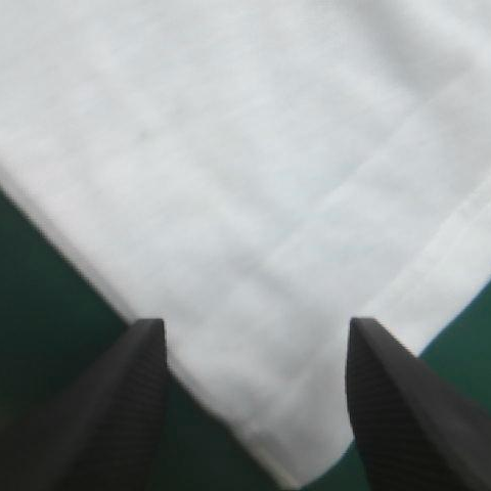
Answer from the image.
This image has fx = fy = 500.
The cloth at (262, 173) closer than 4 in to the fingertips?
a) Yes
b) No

a) Yes

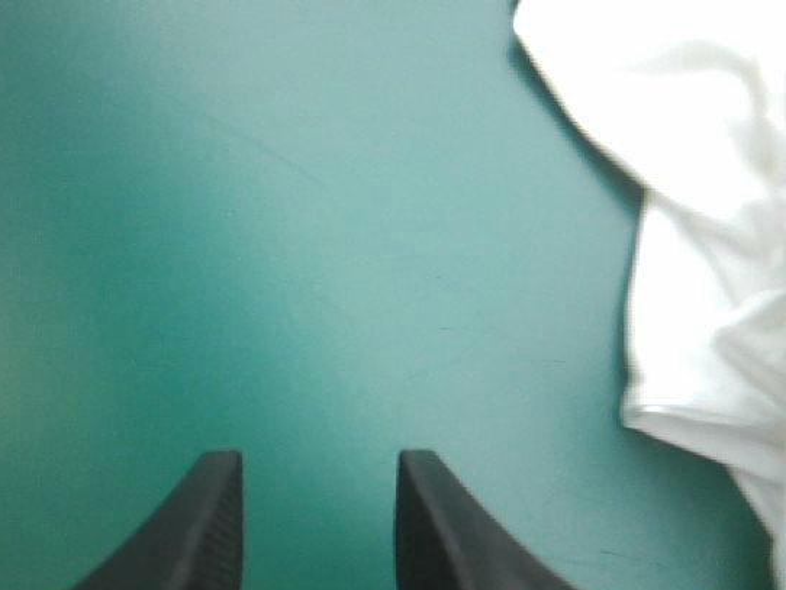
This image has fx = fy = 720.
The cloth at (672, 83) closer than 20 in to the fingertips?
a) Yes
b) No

a) Yes

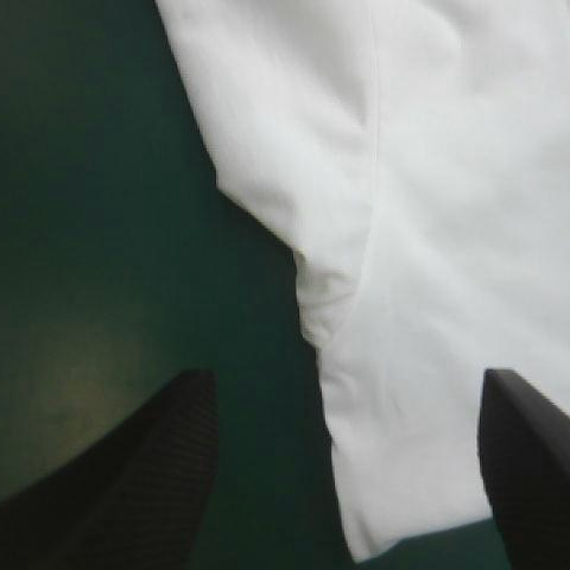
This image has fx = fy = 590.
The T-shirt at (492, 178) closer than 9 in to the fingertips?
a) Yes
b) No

a) Yes

